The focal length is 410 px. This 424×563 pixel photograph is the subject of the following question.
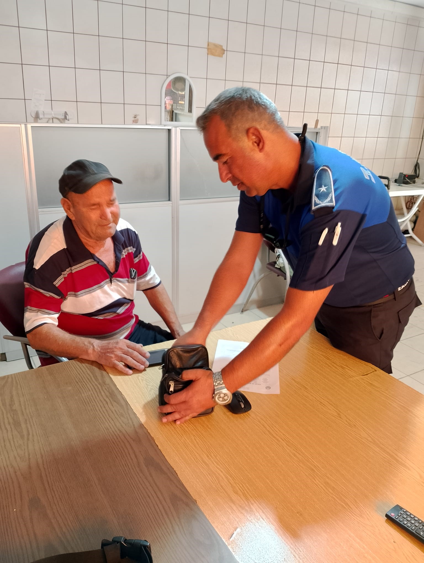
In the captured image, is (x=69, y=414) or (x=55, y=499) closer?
(x=55, y=499)

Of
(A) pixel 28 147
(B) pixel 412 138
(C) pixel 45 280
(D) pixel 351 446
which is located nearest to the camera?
(D) pixel 351 446

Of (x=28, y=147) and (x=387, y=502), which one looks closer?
(x=387, y=502)

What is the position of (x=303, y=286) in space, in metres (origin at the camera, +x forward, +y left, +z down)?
(1.06, -0.23, 0.01)

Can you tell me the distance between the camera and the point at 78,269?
4.99ft

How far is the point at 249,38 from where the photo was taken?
3.01 metres

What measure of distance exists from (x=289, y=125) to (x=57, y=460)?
10.4 feet

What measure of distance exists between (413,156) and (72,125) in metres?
3.87

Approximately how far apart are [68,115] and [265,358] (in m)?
2.17

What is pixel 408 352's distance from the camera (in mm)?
2932

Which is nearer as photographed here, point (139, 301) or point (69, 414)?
point (69, 414)

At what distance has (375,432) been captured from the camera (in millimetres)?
1027

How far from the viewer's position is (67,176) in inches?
59.3

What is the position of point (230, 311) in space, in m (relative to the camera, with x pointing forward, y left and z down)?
(3.49, -0.15, 0.25)

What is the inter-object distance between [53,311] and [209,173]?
194cm

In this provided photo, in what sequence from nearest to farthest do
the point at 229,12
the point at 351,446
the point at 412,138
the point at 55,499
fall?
1. the point at 55,499
2. the point at 351,446
3. the point at 229,12
4. the point at 412,138

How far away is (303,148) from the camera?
1172 mm

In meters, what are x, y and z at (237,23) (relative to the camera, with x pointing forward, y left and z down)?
(2.92, -0.18, -1.82)

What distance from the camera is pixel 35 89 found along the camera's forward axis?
244 centimetres

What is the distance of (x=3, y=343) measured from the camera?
8.55 ft

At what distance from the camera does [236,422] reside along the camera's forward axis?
3.48ft

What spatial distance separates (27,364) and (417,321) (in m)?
3.00

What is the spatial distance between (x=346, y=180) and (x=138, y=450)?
85cm
